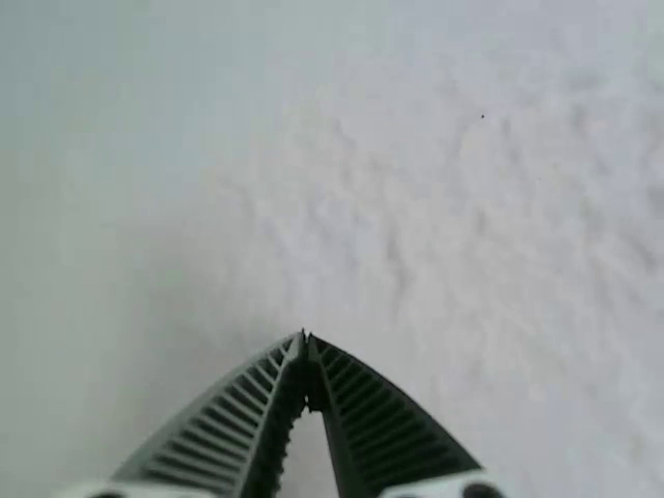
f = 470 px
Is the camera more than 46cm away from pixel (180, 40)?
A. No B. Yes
A. No
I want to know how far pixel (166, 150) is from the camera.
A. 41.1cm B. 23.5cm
B. 23.5cm
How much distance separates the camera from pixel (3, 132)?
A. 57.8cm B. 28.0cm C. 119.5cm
B. 28.0cm
